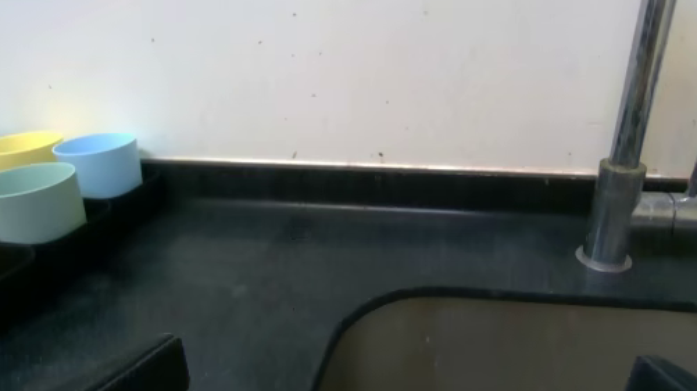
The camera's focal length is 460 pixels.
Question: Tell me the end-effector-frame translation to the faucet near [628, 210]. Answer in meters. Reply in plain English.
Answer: Measured from the fingertips in the gripper's frame, the faucet near [628, 210] lies 0.178 m right, 0.101 m down and 0.262 m forward.

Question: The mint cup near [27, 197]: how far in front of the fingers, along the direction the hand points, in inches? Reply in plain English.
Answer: The remaining forward travel before the fingers are even with the mint cup near [27, 197] is 10.0 in.

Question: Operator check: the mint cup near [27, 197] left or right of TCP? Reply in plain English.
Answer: For alignment with the mint cup near [27, 197], the direction of travel is left.

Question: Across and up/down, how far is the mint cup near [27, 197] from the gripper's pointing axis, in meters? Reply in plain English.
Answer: The in-plane displacement from the gripper axis to the mint cup near [27, 197] amounts to 0.314 m left and 0.089 m down.

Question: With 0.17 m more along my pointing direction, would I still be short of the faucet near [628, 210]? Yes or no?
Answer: yes

